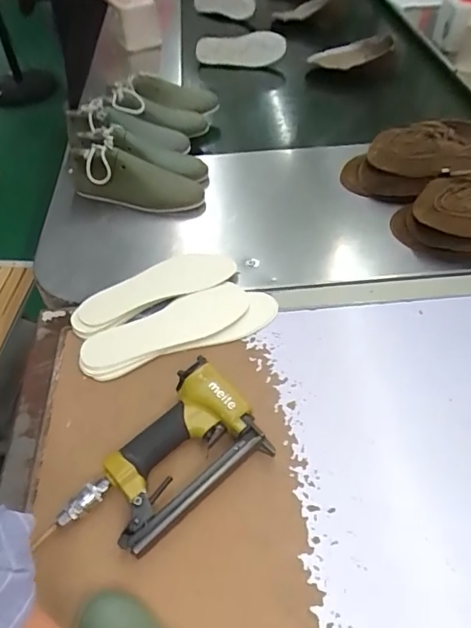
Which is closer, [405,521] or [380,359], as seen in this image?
[405,521]

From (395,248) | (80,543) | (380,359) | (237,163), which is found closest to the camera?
(80,543)

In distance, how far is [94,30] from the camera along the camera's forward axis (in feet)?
4.669

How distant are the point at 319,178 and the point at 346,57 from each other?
26.7cm

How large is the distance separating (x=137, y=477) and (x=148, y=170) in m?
0.526

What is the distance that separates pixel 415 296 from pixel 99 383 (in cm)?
45.4

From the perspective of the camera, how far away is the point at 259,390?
581 mm

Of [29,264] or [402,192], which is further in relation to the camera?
[29,264]

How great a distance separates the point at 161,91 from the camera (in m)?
0.961

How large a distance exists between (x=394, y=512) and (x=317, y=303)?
28.9cm

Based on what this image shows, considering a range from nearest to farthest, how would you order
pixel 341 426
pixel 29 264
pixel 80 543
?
pixel 80 543 → pixel 341 426 → pixel 29 264

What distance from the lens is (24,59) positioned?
2159 millimetres

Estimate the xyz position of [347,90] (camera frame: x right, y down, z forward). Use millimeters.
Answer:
(241, -485, 1006)

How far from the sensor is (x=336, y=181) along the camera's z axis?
856mm

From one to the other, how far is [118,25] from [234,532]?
1280mm

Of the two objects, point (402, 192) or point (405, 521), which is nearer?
point (405, 521)

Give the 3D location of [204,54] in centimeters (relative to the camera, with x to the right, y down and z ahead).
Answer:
(-7.3, -62.0, 111.1)

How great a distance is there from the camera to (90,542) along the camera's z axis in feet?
1.509

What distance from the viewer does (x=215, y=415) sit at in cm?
52.7

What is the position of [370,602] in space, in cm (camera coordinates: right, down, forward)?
(12.8, 27.3, 44.1)

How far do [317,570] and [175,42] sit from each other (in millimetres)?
1335

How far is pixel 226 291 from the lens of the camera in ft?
2.228

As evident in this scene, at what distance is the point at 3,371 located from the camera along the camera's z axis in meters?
1.275
